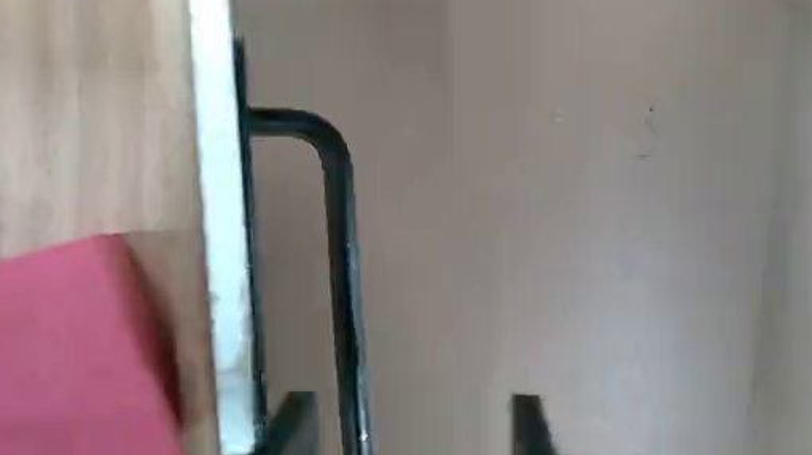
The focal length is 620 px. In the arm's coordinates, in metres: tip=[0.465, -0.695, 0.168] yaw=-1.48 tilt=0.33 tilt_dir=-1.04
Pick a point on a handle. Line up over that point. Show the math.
Handle: pixel (346, 307)
Going straight down, the gripper lands at: (340, 325)
Error right in the image ~ -0.011 m
Error up in the image ~ 0.023 m
Image right, in the arm's axes = (cos(yaw), sin(yaw)) = (cos(-1.48), sin(-1.48)) = (0.091, -0.996)
Image up, in the arm's axes = (-sin(yaw), cos(yaw)) = (0.996, 0.091)
Move = error right * image right + error up * image up = -0.011 * (0.091, -0.996) + 0.023 * (0.996, 0.091) = (0.022, 0.013) m
New position = tip + move = (0.465, -0.695) + (0.022, 0.013) = (0.487, -0.682) m
Length of the move = sqrt(0.022**2 + 0.013**2) = 0.026 m
Lined up before moving (within 0.02 m)? 0.026 >= 0.02, so no
